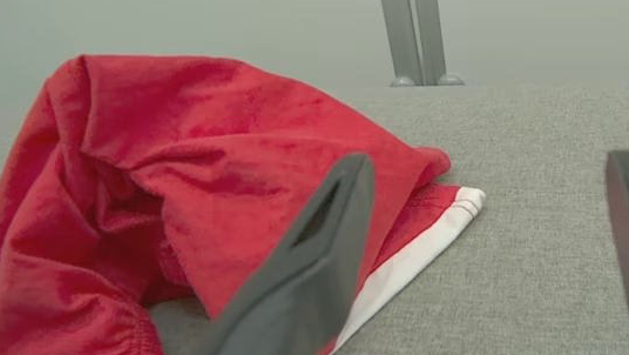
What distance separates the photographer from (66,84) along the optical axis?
0.246 m

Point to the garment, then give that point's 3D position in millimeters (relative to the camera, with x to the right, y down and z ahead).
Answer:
(117, 195), at (-79, 7, 271)

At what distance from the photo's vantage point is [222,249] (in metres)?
0.243

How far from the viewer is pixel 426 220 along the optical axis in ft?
0.994

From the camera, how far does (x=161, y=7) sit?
0.897 meters

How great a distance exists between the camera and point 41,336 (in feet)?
0.814

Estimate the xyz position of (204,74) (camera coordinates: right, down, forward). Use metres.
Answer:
(-0.047, -0.046, 0.277)

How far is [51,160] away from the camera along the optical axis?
251 millimetres

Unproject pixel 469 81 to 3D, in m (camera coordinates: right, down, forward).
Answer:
(0.215, -0.133, 0.787)

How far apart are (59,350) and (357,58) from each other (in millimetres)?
651

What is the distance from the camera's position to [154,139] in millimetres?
262

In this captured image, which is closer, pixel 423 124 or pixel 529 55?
pixel 423 124

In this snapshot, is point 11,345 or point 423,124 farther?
point 423,124

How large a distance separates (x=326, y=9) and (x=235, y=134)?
59.9 centimetres

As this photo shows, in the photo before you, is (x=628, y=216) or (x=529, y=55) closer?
(x=628, y=216)

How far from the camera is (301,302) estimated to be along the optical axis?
83mm

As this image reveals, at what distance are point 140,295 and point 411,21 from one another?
0.580 metres

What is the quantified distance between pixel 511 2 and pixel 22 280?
640mm
